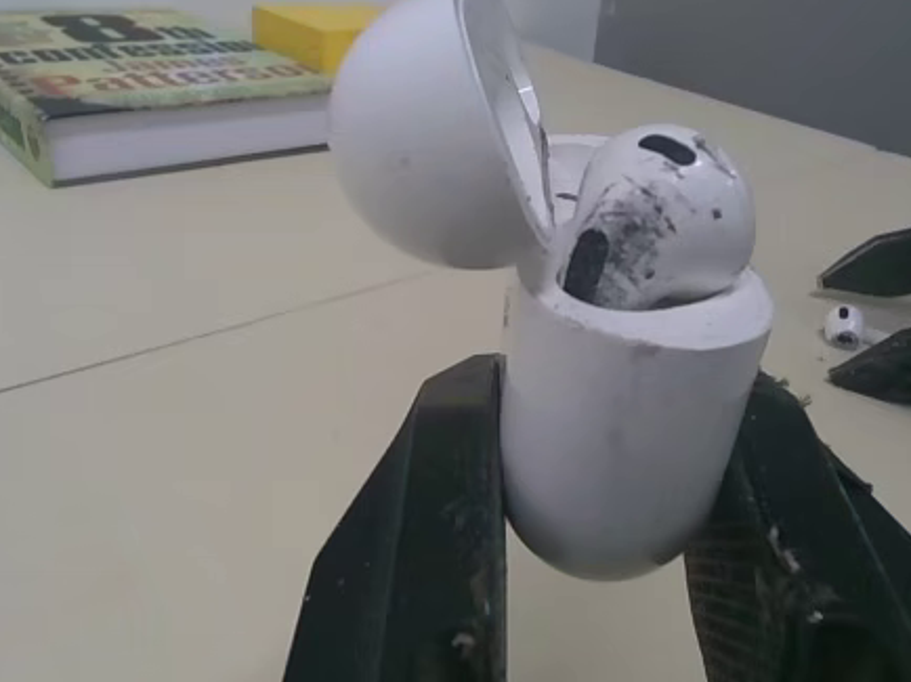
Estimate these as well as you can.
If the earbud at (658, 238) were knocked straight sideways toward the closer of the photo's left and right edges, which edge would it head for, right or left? Right
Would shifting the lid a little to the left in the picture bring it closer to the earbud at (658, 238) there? No
